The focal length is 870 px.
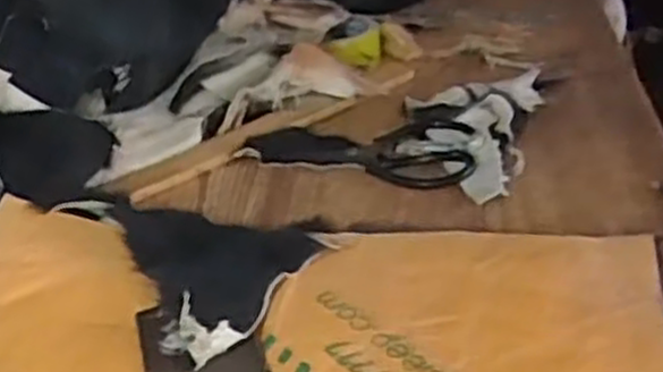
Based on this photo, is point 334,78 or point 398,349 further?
point 334,78

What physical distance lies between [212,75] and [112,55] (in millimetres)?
120

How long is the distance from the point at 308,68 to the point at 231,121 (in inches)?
4.38

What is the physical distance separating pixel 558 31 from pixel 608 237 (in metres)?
0.547

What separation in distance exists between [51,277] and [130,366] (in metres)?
0.150

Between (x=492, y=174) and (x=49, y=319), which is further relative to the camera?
(x=492, y=174)

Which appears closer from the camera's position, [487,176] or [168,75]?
[487,176]

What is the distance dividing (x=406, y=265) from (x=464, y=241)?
59 mm

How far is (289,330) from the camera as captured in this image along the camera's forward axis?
2.313ft

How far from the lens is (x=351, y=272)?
75.6 cm

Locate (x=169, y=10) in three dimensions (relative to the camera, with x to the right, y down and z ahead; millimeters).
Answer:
(-195, -211, 1043)

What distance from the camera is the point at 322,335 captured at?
2.279 feet

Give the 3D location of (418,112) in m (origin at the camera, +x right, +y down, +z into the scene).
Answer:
(0.098, -0.082, 0.984)

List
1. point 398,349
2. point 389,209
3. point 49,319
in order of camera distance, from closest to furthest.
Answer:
1. point 398,349
2. point 49,319
3. point 389,209

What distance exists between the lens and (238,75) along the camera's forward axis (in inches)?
41.40

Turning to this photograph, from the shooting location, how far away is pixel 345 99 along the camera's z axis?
3.525 feet

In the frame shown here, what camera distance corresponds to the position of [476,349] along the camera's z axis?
664 millimetres

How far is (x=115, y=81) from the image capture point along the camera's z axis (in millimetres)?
1005

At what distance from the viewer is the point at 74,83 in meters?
0.992

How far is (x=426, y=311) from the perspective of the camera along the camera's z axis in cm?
70.7

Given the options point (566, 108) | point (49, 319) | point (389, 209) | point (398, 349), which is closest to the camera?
point (398, 349)

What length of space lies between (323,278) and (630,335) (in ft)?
0.808

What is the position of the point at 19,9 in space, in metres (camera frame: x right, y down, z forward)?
(-0.342, -0.194, 0.943)
